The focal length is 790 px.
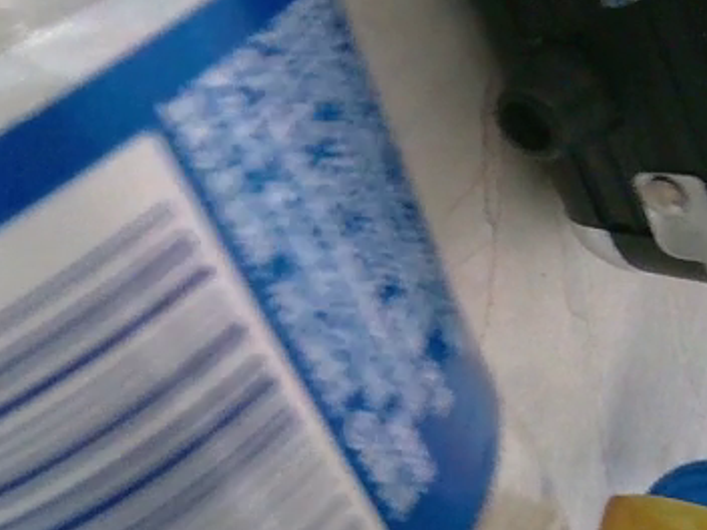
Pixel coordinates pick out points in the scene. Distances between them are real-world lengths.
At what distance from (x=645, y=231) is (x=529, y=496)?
55 mm

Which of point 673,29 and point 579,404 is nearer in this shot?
point 673,29

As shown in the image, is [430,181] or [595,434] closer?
[430,181]

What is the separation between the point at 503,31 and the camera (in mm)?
107

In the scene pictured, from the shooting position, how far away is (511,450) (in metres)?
0.138

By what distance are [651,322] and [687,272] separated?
44 mm

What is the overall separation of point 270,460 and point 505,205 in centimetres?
7.7

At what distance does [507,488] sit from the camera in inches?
5.45

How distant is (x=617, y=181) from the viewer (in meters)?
0.105

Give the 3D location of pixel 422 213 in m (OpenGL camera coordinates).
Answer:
(0.010, 0.008, -0.120)

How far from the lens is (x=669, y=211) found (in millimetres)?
103

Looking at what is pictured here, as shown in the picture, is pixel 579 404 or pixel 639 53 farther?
pixel 579 404

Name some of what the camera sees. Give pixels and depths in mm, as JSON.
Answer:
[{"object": "blue label", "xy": [109, 362], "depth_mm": 55}]

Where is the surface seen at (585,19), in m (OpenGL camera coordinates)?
(0.025, 0.027, -0.091)

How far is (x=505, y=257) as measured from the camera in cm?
13.1

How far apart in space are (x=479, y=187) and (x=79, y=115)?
0.083 metres

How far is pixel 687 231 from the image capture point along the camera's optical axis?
10.3 centimetres

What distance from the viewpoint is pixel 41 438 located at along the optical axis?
54 millimetres
